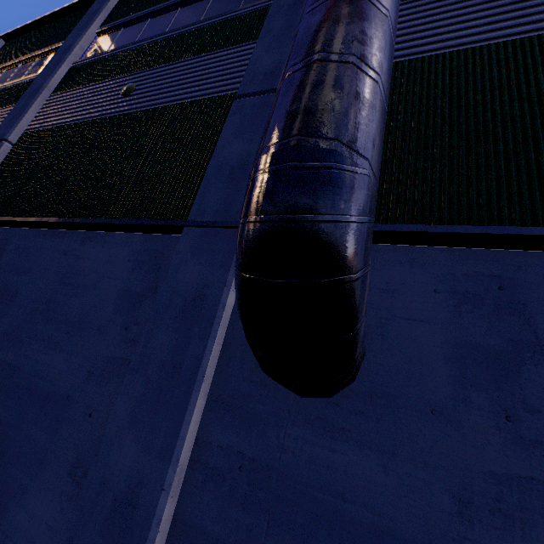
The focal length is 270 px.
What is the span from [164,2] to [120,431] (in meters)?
11.1

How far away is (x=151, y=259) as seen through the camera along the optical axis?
3932 millimetres

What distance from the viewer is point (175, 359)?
291 cm

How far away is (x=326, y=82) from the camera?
1.91 m

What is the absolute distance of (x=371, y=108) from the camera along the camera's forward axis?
1.94 metres

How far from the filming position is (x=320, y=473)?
7.47 feet

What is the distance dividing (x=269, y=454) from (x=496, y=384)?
6.47ft

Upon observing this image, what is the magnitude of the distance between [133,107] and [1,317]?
4.87m

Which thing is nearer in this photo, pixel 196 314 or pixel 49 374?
pixel 196 314

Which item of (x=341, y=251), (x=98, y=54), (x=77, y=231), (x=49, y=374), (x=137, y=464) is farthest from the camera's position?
(x=98, y=54)

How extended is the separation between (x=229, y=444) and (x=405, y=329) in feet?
6.52

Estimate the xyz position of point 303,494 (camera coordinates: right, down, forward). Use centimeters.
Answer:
(26, 184, 226)

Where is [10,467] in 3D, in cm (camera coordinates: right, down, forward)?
(-316, 236, 329)

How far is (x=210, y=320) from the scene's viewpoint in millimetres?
2965

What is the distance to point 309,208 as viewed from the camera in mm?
1618

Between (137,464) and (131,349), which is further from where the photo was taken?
(131,349)

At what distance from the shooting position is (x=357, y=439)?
2285 millimetres

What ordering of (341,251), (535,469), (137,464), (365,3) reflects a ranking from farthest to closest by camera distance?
1. (137,464)
2. (365,3)
3. (535,469)
4. (341,251)

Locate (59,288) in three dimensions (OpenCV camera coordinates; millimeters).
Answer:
(-3400, 265, 4344)

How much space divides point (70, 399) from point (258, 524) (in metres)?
2.70

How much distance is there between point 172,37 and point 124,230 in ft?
19.2

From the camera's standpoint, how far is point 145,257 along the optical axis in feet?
13.1

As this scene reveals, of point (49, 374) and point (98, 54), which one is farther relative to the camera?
point (98, 54)
